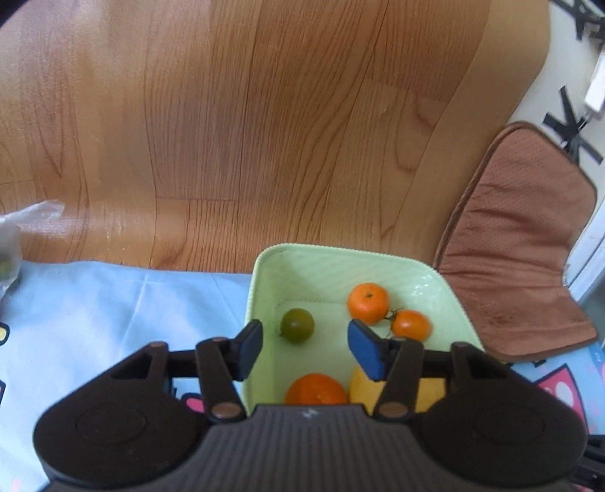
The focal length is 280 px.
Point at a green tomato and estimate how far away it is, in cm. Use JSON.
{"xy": [297, 321], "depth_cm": 21.8}
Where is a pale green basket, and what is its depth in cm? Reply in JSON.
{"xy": [316, 279], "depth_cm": 25.2}
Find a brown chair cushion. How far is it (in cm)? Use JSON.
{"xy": [517, 221], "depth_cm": 31.0}
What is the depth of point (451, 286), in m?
0.315
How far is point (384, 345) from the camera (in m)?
0.104
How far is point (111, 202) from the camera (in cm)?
24.4
